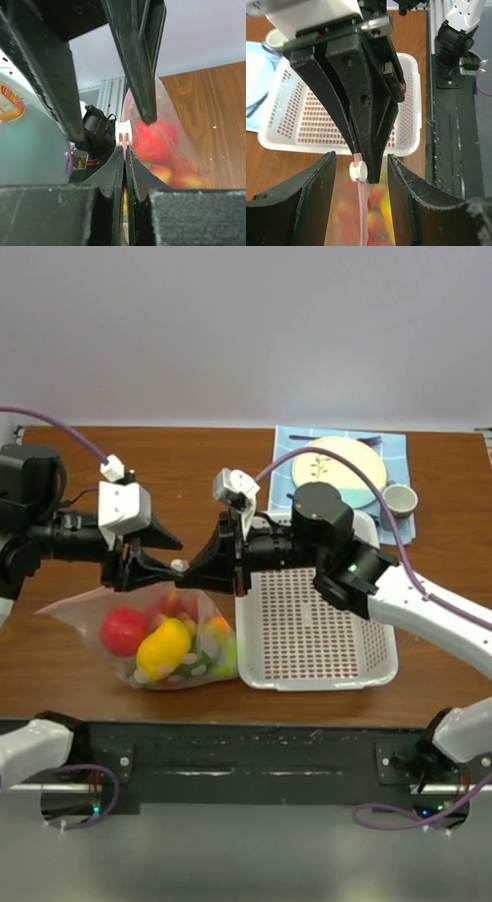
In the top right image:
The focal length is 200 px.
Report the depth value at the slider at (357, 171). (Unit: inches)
6.0
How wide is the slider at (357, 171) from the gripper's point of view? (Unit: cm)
1.4
